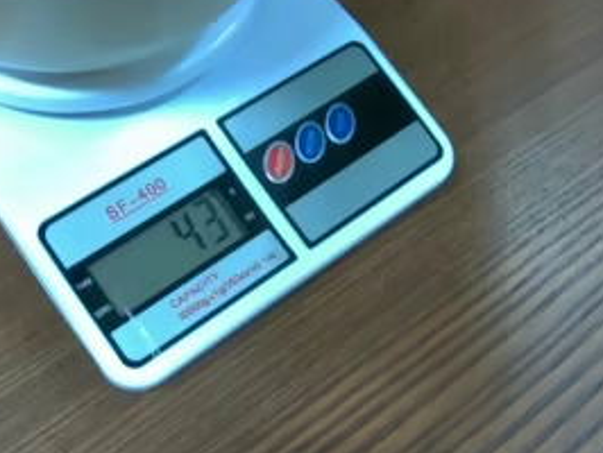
Q: To be placed on the display, does the white bowl @ (x=78, y=23) have to go down or up in the frame?
A: Down.
Q: The white bowl @ (x=78, y=23) is the destination. Which way should the display be pushed: left or right?
A: Left.
Q: Does the display come in wider than 5 centimeters?
A: No.
